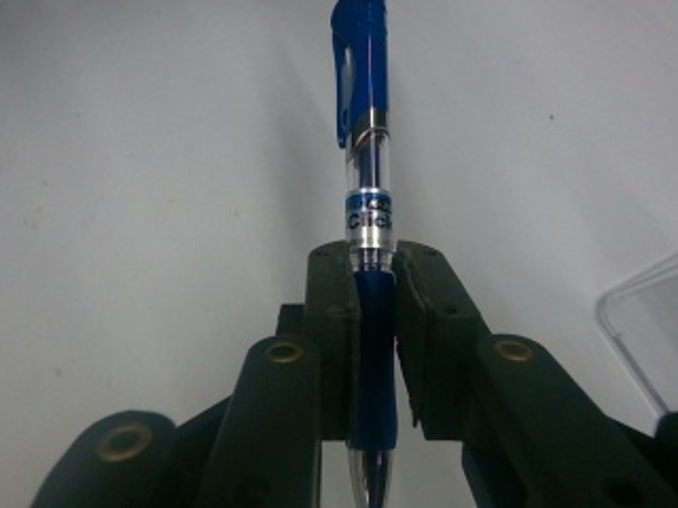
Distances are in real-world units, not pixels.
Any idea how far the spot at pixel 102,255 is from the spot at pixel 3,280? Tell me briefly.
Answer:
Approximately 1.2 inches.
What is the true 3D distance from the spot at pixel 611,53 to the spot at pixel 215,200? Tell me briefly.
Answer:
roughly 6.9 inches
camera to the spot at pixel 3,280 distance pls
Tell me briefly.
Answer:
Approximately 5.5 inches.
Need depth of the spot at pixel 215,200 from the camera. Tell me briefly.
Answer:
I'd say 6.1 inches.
